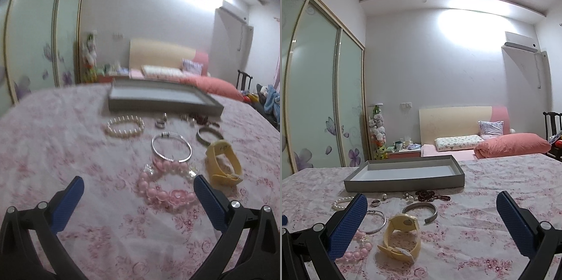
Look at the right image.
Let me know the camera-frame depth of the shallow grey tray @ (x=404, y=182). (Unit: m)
Around 0.37m
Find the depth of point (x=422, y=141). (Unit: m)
Around 2.41m
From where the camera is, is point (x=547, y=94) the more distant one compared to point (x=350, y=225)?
Yep
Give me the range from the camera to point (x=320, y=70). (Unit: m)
Around 1.23m
